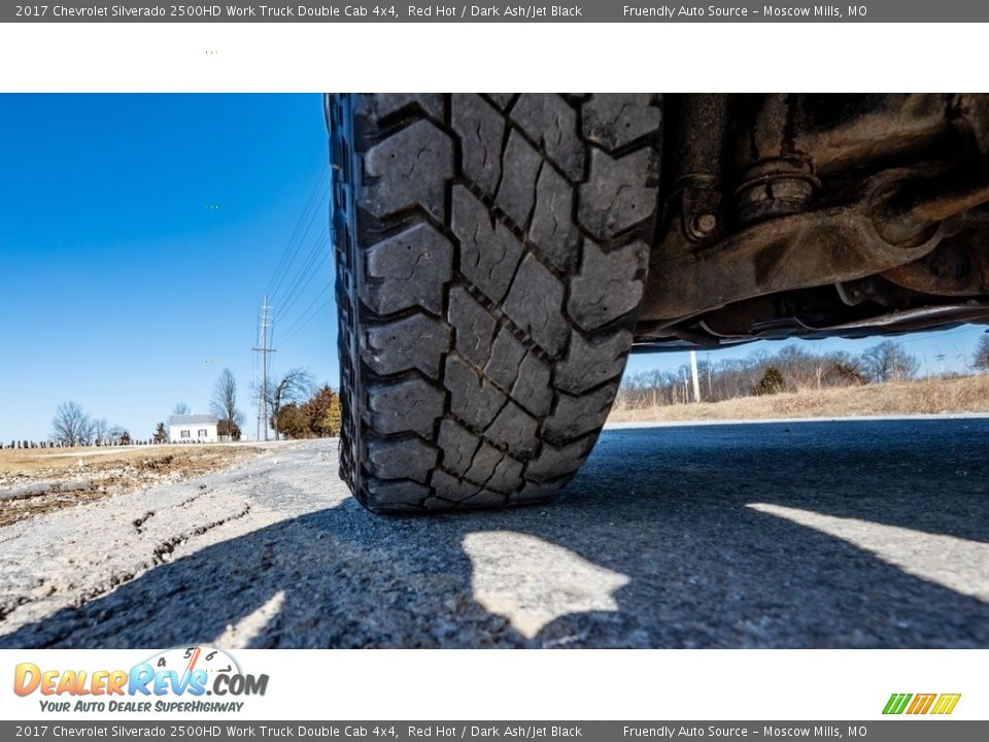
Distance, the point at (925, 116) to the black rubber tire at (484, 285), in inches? About 17.8 in
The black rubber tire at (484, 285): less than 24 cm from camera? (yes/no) No
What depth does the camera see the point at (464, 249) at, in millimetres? About 461 mm
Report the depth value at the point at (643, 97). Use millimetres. About 446 mm
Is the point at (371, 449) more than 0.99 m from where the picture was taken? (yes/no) No
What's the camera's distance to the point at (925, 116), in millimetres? About 534 mm
